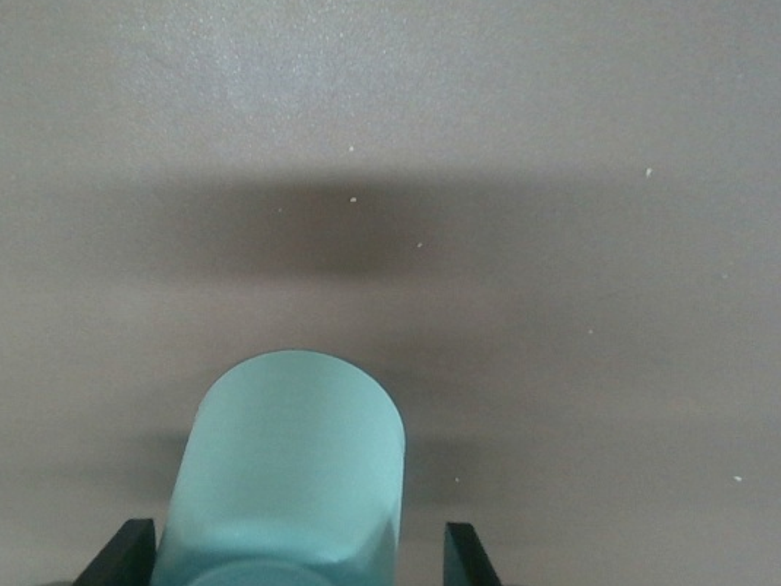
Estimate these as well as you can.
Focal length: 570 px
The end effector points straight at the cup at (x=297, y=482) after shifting 0.0 inches left and 1.1 inches up.
